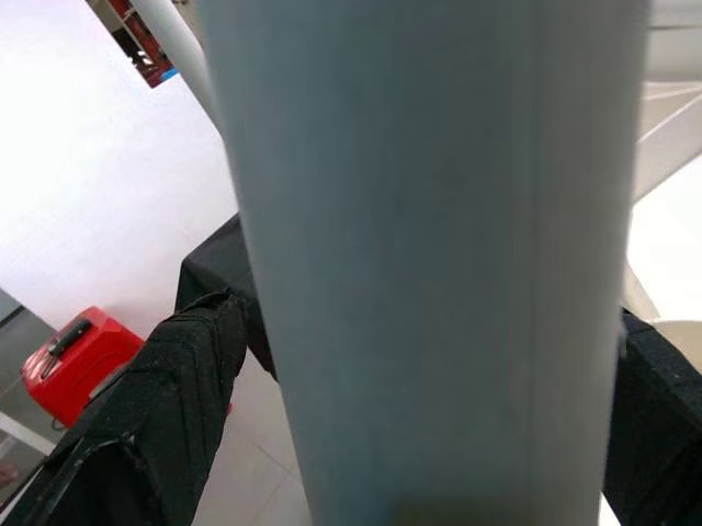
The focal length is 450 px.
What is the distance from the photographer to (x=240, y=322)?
10.2cm

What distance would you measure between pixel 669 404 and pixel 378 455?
0.142ft

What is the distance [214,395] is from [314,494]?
2.5 centimetres

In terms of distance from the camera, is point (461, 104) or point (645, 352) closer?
point (461, 104)

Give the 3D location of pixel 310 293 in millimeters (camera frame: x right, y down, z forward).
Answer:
(-6, 5, 63)

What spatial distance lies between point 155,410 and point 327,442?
25 mm

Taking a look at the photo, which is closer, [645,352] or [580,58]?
[580,58]

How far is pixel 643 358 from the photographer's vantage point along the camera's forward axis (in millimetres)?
70

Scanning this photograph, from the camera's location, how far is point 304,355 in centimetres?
6.5

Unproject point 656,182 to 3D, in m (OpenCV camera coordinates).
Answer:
(0.208, -0.052, 0.301)

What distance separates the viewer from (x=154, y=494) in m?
0.063

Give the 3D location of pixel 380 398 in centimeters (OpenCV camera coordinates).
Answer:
(0.4, 1.9, 6.1)

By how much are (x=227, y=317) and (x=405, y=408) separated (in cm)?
4.8

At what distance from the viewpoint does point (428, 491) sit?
63mm

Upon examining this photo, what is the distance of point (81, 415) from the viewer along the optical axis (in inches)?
2.47

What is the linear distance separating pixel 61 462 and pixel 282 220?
0.043m

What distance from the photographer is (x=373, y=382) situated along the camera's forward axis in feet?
0.198

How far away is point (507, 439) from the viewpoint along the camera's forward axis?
61mm

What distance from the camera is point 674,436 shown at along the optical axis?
0.209 feet
